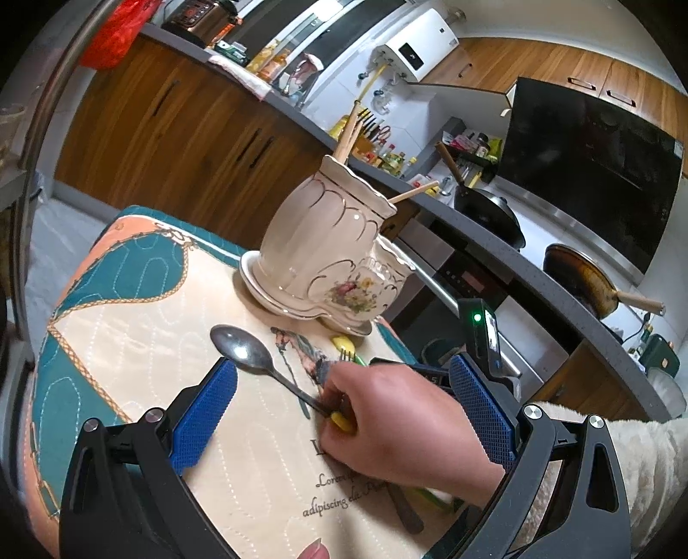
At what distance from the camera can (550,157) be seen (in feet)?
2.650

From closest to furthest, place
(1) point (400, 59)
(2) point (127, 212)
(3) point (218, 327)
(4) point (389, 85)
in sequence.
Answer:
(3) point (218, 327)
(2) point (127, 212)
(1) point (400, 59)
(4) point (389, 85)

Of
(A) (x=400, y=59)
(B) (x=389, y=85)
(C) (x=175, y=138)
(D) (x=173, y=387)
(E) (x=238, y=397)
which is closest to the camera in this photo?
(D) (x=173, y=387)

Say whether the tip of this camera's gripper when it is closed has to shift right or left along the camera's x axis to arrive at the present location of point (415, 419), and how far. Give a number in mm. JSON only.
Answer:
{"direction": "right", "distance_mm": 39}

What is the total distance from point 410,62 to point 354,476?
6.098 feet

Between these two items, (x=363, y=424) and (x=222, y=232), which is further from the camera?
(x=222, y=232)

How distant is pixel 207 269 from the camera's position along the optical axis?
8.94 inches

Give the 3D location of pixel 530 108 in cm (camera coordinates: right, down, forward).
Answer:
(86.2, -81.7, 79.1)

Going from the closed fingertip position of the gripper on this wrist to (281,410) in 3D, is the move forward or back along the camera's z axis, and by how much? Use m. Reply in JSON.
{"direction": "forward", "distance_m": 0.031}

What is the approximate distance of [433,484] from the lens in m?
0.110

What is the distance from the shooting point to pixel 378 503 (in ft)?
0.441

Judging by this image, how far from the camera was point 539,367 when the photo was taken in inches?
16.05

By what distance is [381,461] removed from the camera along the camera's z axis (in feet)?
0.404

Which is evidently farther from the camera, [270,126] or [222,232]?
[222,232]

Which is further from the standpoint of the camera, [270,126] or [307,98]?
[307,98]

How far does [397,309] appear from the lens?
710 millimetres

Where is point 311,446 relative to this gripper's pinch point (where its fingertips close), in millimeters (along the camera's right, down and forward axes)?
(-22, 72, 19)

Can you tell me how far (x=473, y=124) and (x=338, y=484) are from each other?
5.967 ft

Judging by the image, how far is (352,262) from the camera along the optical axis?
0.233 m

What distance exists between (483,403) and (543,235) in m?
1.236

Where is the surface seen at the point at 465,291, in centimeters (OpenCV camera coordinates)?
(28.9, 1.6, 59.0)

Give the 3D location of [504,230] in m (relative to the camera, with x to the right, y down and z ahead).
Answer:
(0.569, -0.193, 0.806)

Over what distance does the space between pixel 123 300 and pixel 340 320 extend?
0.718ft

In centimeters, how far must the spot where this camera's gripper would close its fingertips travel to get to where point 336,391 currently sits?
7.1

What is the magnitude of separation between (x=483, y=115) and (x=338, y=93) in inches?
34.26

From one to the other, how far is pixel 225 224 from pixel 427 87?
1.439 metres

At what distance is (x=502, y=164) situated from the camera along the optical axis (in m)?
1.050
